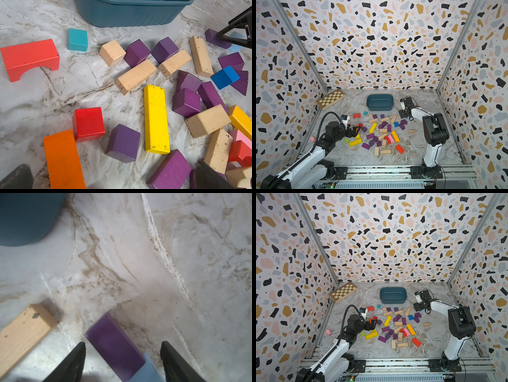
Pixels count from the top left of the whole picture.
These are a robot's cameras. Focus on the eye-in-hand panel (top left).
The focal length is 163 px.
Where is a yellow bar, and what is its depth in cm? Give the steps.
Location: (156, 117)
Edge pixels: (144, 120), (167, 119)
Span in the image = sqrt((167 - 144)**2 + (120 - 119)**2) = 23 px
Actual span ~ 3.2 cm
Distance from the camera = focal length * actual span / span in the image = 163 * 3.2 / 23 = 22.7 cm
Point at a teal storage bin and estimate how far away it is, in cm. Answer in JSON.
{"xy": [122, 13], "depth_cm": 26.4}
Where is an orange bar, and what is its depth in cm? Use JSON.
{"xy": [63, 166], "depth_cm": 15.2}
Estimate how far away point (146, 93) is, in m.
0.240
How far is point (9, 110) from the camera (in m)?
0.180
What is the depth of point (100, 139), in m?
0.200
